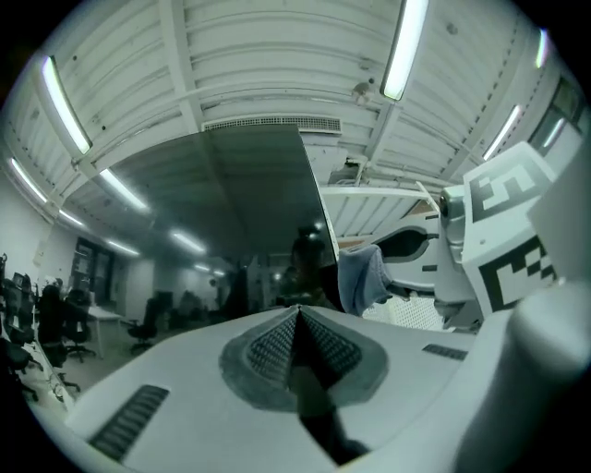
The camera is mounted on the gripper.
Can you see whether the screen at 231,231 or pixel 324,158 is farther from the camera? Pixel 324,158.
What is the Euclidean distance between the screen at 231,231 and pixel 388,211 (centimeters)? 118.7 cm.
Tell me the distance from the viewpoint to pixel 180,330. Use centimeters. 11.9 cm.
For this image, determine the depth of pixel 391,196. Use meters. 0.787 m.
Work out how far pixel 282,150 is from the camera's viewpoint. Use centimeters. 26.4 cm.
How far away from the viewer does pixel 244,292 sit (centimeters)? 15.3 cm.
